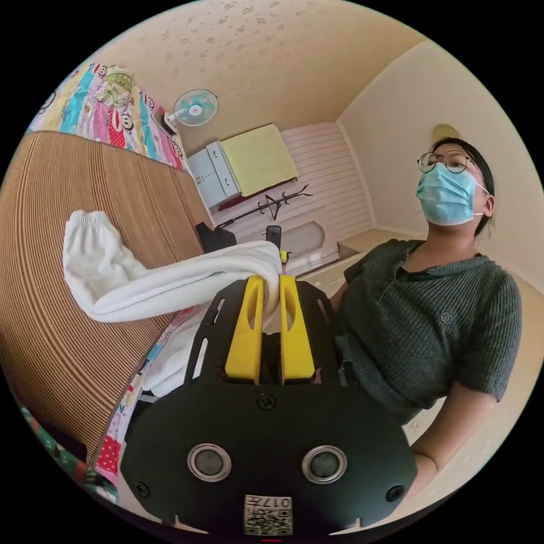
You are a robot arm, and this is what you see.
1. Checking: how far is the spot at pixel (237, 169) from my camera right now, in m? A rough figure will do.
2.1 meters.
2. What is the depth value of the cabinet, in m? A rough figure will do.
2.0 meters.
